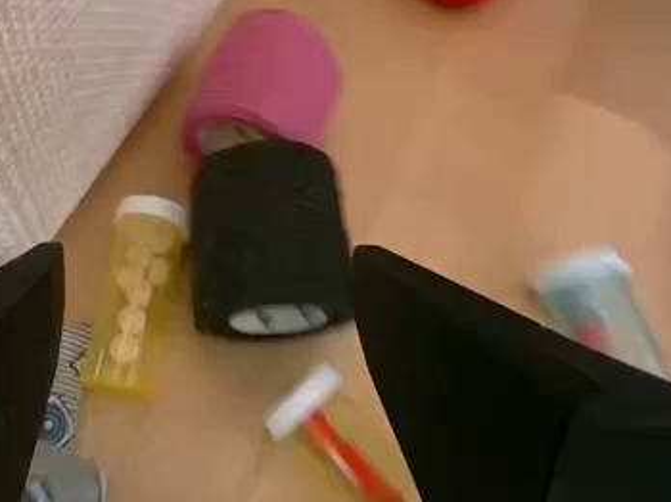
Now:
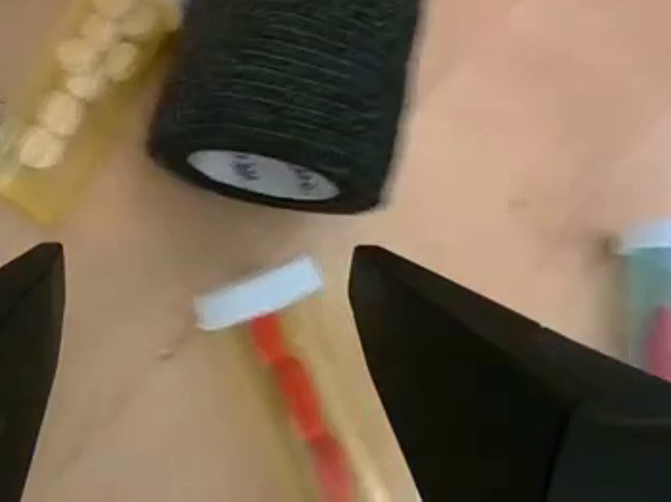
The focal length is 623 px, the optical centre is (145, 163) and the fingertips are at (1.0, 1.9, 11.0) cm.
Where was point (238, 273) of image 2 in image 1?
[284, 391]
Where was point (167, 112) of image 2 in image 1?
[201, 295]
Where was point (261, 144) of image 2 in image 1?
[269, 296]
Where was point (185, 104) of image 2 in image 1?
[211, 286]
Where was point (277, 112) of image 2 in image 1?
[271, 274]
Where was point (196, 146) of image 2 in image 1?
[228, 312]
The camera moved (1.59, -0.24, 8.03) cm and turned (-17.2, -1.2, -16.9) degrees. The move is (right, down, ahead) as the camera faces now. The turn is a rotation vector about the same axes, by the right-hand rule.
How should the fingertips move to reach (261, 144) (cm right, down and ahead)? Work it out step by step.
In image 1: (269, 296)
Lens distortion: small
With the camera's turn undone = (269, 296) rotated by (17.2, 1.2, 16.9) degrees = (263, 141)
Shift in y = 141 − 144 = -3 px, too small to triangulate
Depth ≈ 13.2 cm
Right of the camera = (x − centre x) × depth ÷ focal length = (261 − 145) × 13.2 ÷ 623 = 2.5 cm
Down from the camera = (y − centre y) × depth ÷ focal length = (144 − 163) × 13.2 ÷ 623 = -0.4 cm
From the fingertips = (right, down, depth) − fingertips = (2.5, -0.4, 13.2) − (1.0, 1.9, 11.0) = (1.5, -2.3, 2.2) cm
Is that point where the fingertips would close? no
